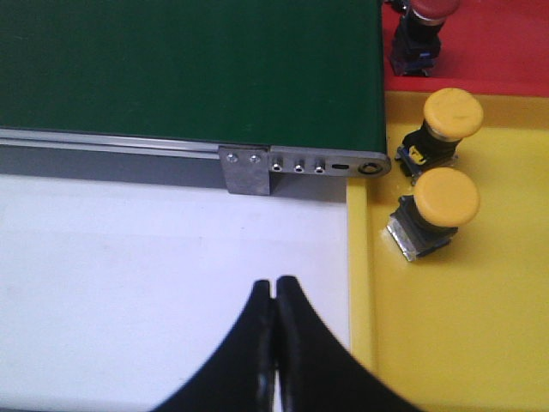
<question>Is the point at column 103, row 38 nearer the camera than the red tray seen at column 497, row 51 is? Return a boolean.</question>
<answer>True</answer>
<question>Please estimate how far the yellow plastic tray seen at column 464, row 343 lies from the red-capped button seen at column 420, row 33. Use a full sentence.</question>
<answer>In the real scene, the yellow plastic tray seen at column 464, row 343 and the red-capped button seen at column 420, row 33 are separated by 233 millimetres, point to point.</answer>
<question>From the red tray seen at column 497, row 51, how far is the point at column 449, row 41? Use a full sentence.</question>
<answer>The red tray seen at column 497, row 51 and the point at column 449, row 41 are 44 millimetres apart.</answer>
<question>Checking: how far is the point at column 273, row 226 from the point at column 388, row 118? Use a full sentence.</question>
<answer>distance from the point at column 273, row 226 to the point at column 388, row 118 is roughly 136 millimetres</answer>
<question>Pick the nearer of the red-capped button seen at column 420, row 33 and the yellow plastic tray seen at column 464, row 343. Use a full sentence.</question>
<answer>Measured from the camera, the closer of the red-capped button seen at column 420, row 33 and the yellow plastic tray seen at column 464, row 343 is the yellow plastic tray.</answer>
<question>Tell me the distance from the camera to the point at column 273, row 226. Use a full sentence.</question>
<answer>The camera sees the point at column 273, row 226 at a depth of 326 millimetres.</answer>
